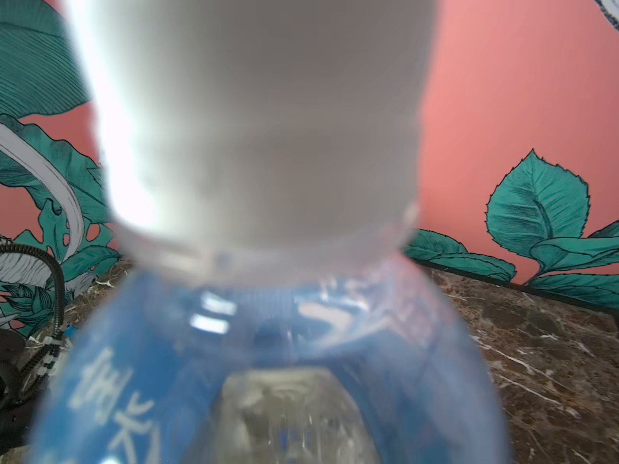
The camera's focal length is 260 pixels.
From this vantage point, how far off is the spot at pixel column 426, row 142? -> 21.1 in
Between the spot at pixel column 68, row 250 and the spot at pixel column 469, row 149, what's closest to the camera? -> The spot at pixel column 469, row 149
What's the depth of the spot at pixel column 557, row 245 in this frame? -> 21.9 in
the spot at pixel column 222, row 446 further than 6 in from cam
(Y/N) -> N
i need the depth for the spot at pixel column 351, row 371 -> 14.2 in
